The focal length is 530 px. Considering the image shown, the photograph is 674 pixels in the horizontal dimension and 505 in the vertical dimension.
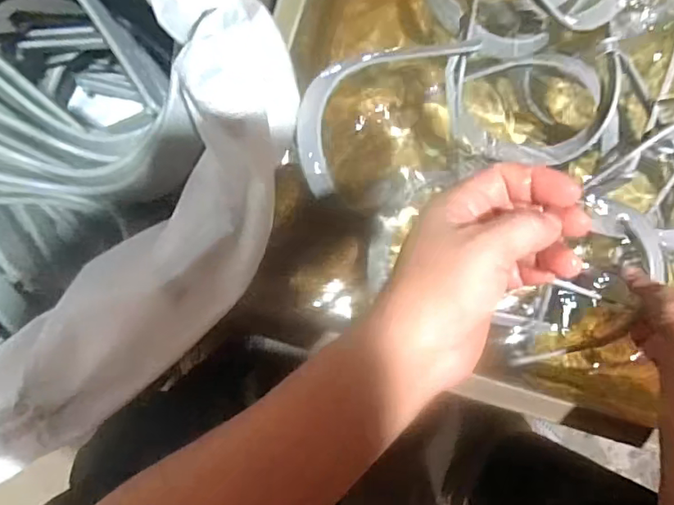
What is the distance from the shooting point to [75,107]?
672 millimetres

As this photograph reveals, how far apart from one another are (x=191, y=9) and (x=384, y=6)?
48.0 cm

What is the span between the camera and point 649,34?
0.532 meters

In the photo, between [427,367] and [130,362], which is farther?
[130,362]

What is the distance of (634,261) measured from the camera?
551 millimetres

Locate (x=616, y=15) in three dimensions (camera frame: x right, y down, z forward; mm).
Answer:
(292, -246, 541)

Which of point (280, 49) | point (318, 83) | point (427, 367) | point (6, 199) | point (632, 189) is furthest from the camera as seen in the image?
point (632, 189)

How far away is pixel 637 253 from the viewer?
0.547 meters

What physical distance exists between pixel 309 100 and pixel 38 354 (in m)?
0.333

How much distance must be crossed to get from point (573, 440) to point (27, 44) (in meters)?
0.779

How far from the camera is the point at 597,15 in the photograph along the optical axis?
54.8 cm

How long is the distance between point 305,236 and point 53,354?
0.291 meters

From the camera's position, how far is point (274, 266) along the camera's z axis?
52.7 centimetres

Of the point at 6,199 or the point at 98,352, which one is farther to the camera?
the point at 6,199

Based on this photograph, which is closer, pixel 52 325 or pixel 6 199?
pixel 52 325

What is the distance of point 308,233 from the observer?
541mm

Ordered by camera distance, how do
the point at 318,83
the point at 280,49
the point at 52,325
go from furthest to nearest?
1. the point at 318,83
2. the point at 280,49
3. the point at 52,325

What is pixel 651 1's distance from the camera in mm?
526

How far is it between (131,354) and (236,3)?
177 mm

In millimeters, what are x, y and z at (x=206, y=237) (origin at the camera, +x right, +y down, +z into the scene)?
(-65, -7, 286)

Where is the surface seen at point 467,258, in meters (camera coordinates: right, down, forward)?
(0.054, 0.003, 0.217)

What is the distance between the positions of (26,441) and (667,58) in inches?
24.77

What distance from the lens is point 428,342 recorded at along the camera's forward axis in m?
0.218
